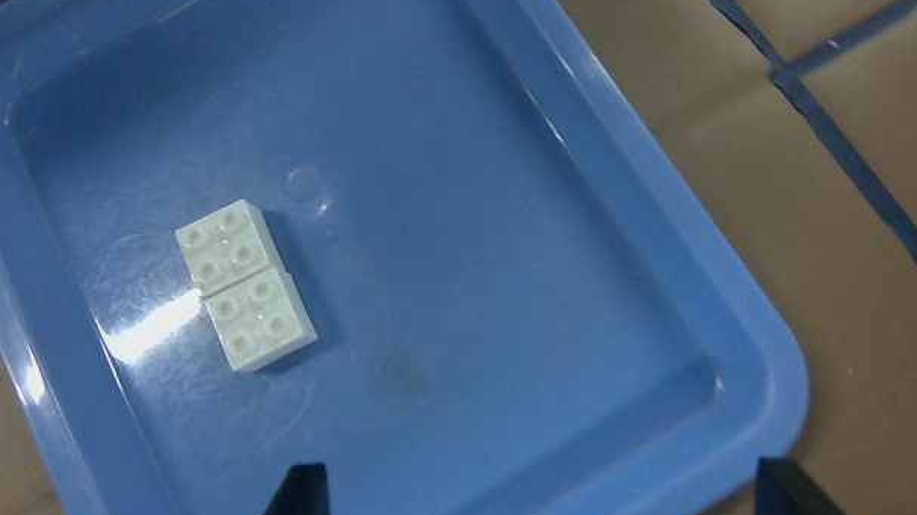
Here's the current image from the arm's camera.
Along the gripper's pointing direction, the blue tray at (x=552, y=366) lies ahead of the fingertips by 12.6 centimeters.
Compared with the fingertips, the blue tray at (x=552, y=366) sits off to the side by 1.4 centimeters right.
